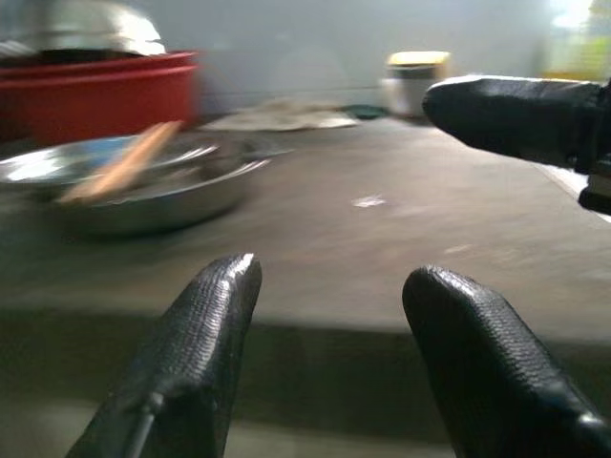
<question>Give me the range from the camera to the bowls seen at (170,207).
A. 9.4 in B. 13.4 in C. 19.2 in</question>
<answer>A.</answer>
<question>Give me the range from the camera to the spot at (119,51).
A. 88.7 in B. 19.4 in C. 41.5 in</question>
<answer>B.</answer>
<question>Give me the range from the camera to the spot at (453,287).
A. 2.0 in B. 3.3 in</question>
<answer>B.</answer>
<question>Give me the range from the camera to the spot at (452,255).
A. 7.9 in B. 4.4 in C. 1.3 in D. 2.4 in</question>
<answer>A.</answer>
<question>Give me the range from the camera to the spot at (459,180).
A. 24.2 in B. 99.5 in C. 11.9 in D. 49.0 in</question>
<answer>C.</answer>
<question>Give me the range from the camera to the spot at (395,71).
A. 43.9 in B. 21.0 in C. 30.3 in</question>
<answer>B.</answer>
